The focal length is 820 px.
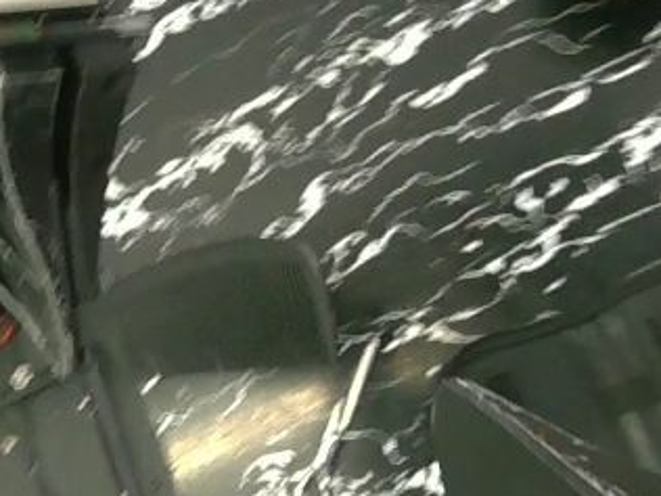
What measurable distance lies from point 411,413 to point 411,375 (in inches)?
1.00

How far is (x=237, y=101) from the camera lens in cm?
67.1

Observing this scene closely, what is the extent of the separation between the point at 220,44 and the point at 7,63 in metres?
0.463

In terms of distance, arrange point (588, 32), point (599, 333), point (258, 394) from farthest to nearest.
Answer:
point (588, 32) > point (258, 394) > point (599, 333)

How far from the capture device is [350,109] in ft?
2.108

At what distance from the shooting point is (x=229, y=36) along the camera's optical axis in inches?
27.34

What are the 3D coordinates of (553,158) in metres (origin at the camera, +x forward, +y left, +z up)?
(0.592, -0.150, 0.061)

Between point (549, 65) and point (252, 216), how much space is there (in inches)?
9.41

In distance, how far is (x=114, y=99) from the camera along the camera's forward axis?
0.281m

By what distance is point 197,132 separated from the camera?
2.196 feet

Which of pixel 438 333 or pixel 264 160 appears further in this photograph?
pixel 264 160

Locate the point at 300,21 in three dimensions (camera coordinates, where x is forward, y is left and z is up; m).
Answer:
(0.682, 0.026, 0.185)

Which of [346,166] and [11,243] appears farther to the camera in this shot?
[346,166]

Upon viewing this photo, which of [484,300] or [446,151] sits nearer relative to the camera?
[484,300]

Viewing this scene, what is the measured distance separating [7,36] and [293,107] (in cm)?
41.7

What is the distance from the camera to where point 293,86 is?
2.173 ft

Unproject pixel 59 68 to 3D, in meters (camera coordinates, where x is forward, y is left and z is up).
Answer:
(0.259, 0.088, 0.059)

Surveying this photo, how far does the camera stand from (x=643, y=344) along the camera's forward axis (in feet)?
1.729

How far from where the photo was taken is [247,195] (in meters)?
0.638

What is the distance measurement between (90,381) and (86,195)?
359mm

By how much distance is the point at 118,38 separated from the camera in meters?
0.278

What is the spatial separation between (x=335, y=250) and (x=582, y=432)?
20.4 cm

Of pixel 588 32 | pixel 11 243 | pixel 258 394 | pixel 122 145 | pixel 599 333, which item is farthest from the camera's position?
pixel 122 145
